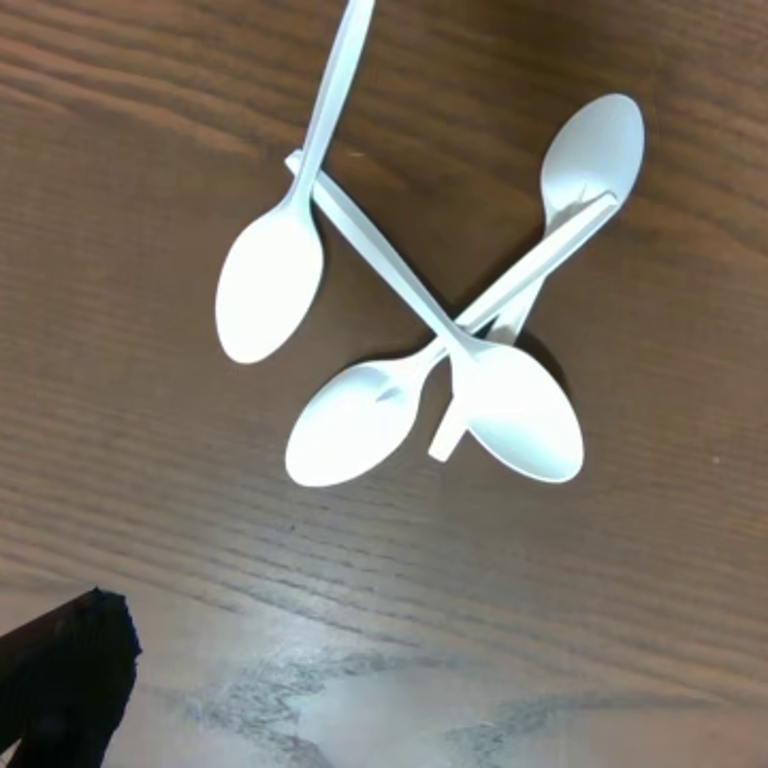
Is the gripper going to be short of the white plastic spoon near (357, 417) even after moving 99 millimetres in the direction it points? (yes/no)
yes
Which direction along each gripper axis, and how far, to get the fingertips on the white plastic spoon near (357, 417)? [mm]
left 36 / down 59 / forward 168
